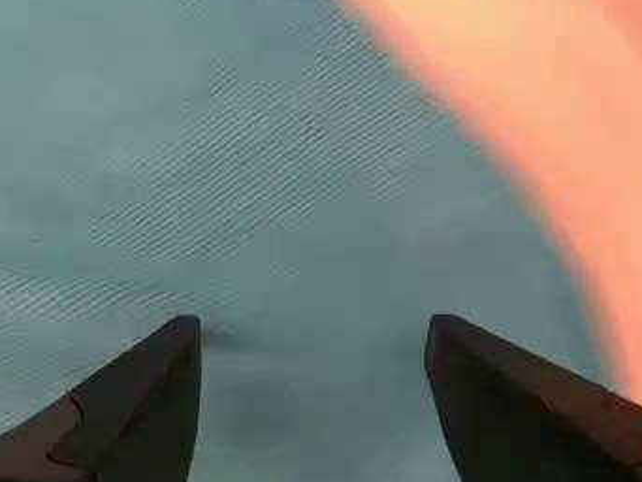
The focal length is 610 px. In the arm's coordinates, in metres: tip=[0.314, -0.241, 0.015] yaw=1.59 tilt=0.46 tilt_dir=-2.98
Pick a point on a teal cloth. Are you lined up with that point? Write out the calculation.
Teal cloth: at (49, 128)
Where the gripper would land: (323, 339)
Offset right in the picture ≈ -0.059 m
Offset up in the picture ≈ 0.045 m
Picture right, in the arm's axes = (cos(yaw), sin(yaw)) = (cos(1.59), sin(1.59)) = (-0.019, 1.000)
Picture up, in the arm's axes = (-sin(yaw), cos(yaw)) = (-1.000, -0.019)
Move = offset right × picture right + offset up × picture up = -0.059 × (-0.019, 1.000) + 0.045 × (-1.000, -0.019) = (-0.044, -0.060) m
New position = tip + move = (0.314, -0.241) + (-0.044, -0.060) = (0.270, -0.301) m
Distance to move = √((-0.044)² + (-0.060)²) = 0.074 m
Lined up (within 0.02 m)? 0.074 ≥ 0.02, so no
